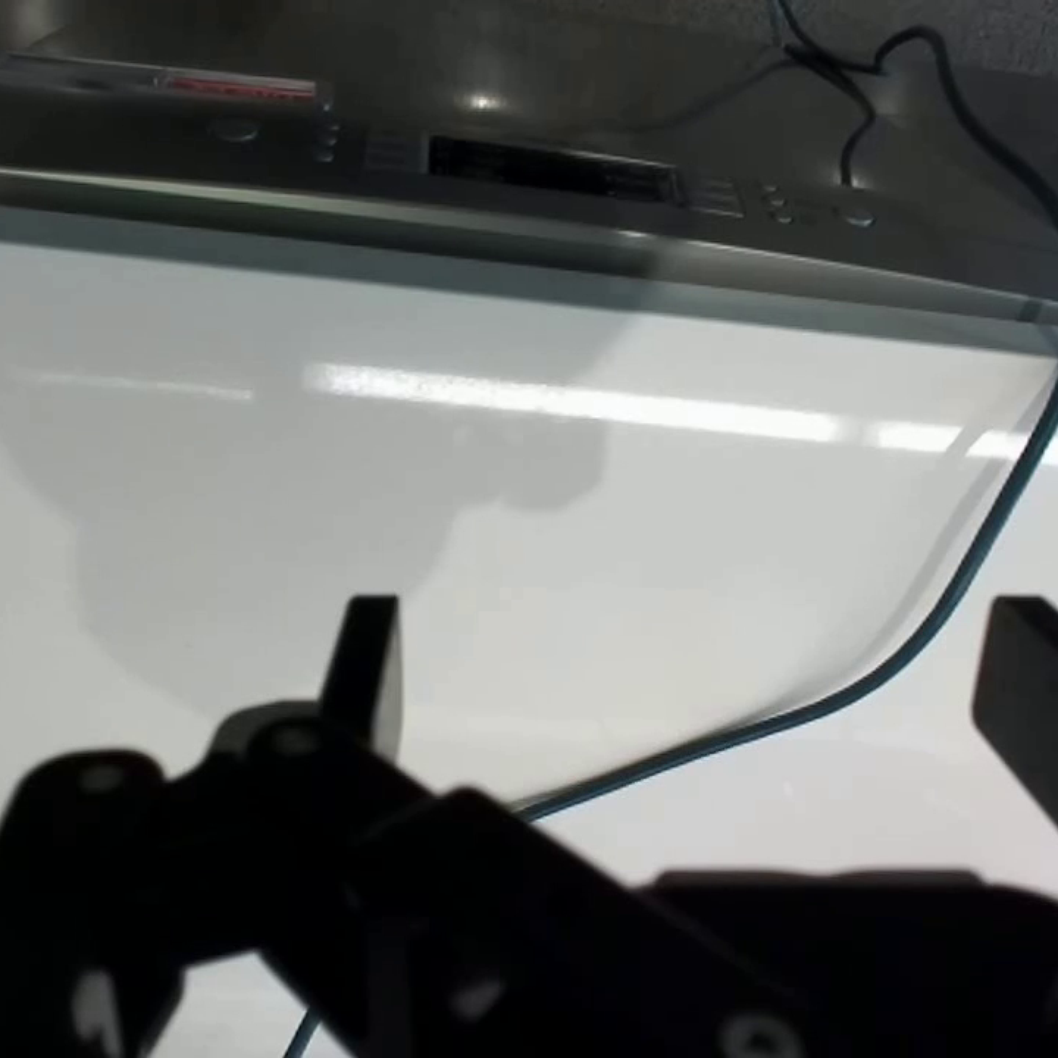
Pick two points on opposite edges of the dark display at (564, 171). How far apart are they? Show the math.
Physical size ≈ 11.9 cm
Edges: (429, 154), (675, 186)
Apparent size = √((675 − 429)² + (186 − 154)²) = 248 px
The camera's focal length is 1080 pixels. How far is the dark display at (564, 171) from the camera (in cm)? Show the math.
Distance from the camera = focal length × physical size ÷ apparent size = 1080 × 11.9 ÷ 248 = 51.8 cm
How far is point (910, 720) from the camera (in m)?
0.593
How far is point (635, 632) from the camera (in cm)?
54.5
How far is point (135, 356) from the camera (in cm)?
45.0
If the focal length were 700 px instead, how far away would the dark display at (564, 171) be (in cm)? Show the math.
Distance from the camera = focal length × physical size ÷ apparent size = 700 × 11.9 ÷ 248 = 33.6 cm
